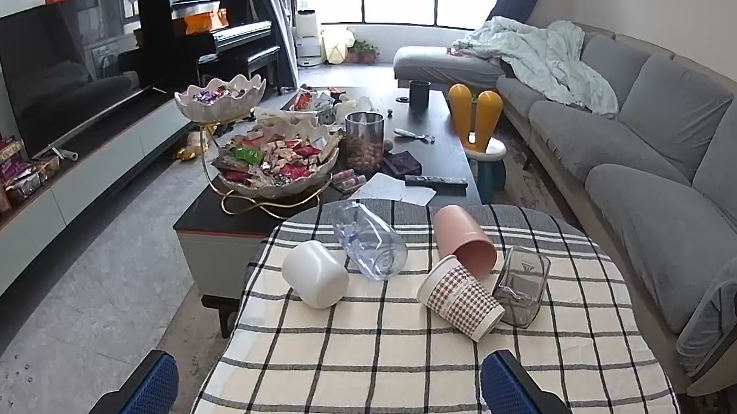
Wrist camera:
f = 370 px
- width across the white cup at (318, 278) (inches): 3.3
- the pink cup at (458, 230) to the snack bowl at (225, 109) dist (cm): 48.3
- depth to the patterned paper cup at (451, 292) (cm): 40.1
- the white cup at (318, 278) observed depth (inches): 17.0
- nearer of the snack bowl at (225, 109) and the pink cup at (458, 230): pink cup
